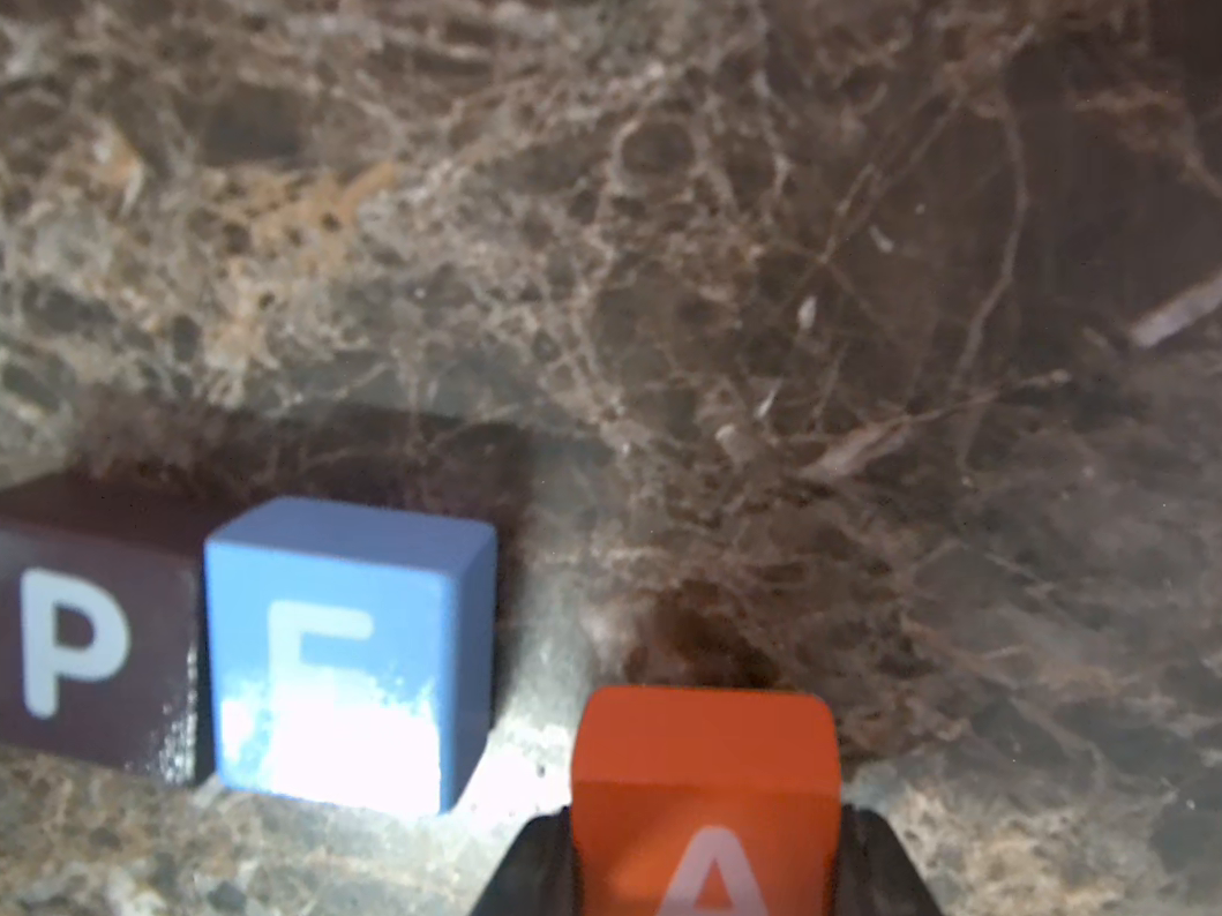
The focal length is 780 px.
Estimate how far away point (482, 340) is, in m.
0.096
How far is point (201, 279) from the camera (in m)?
0.097
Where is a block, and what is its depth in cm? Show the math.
Location: (703, 855)
Endpoints: (573, 837), (836, 850)
Size in pixels = √((836 − 573)² + (850 − 837)²) = 263 px
Physical size ≈ 2.8 cm
Depth = focal length × physical size / size in pixels = 780 × 2.8 / 263 = 8.3 cm
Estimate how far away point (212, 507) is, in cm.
10.1
